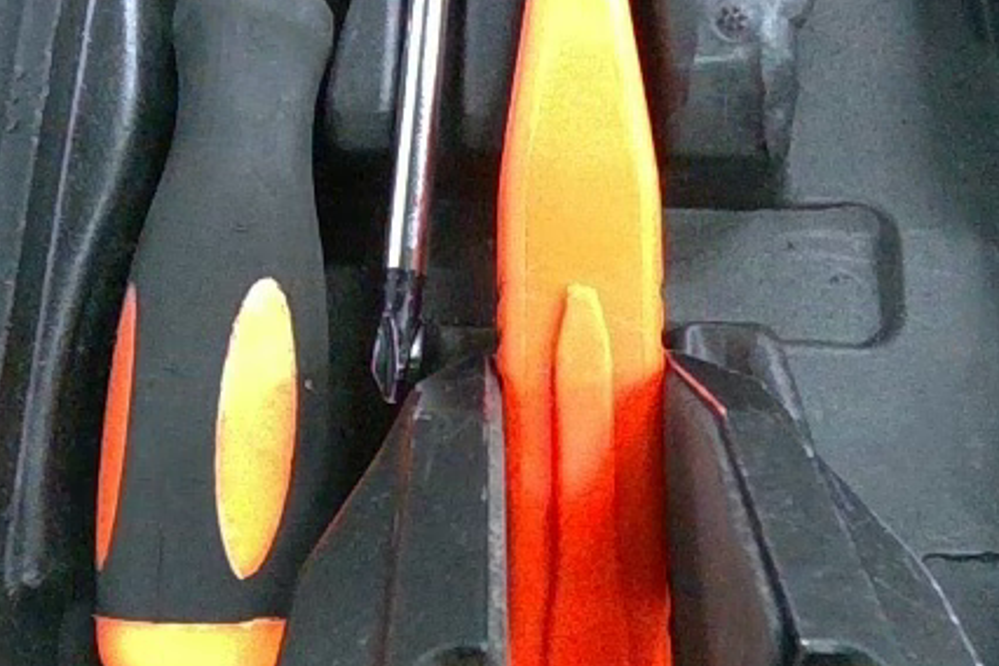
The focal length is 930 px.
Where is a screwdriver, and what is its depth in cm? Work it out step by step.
Pixel: (212, 442)
Opposite edges: (142, 237), (320, 246)
Size in the image = √((320 - 142)² + (246 - 237)²) = 178 px
True size ≈ 1.8 cm
Depth = focal length · true size / size in the image = 930 · 1.8 / 178 = 9.4 cm
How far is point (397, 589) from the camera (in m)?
0.062
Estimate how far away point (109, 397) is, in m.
0.100
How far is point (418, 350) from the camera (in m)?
0.100
